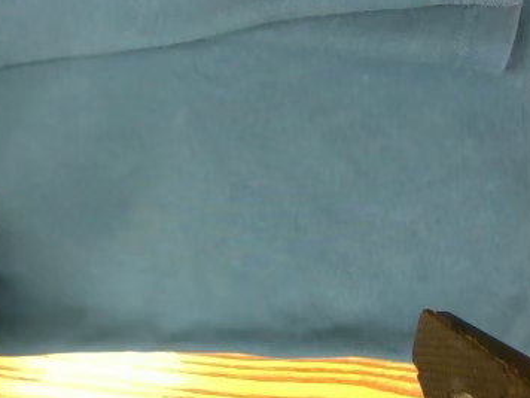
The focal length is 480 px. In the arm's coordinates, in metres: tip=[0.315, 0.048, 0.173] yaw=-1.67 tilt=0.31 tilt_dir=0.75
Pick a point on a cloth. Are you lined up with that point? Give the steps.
Cloth: pixel (188, 125)
Spot straight below the gripper: (290, 145)
Offset right in the image ~ -0.059 m
Offset up in the image ~ 0.008 m
Image right, in the arm's axes = (cos(yaw), sin(yaw)) = (cos(-1.67), sin(-1.67)) = (-0.099, -0.995)
Image up, in the arm's axes = (-sin(yaw), cos(yaw)) = (0.995, -0.099)
Move = offset right * image right + offset up * image up = -0.059 * (-0.099, -0.995) + 0.008 * (0.995, -0.099) = (0.014, 0.058) m
New position = tip + move = (0.315, 0.048) + (0.014, 0.058) = (0.329, 0.106) m
Distance to move = sqrt(0.014**2 + 0.058**2) = 0.060 m
Lined up (within 0.02 m)? 0.060 >= 0.02, so no
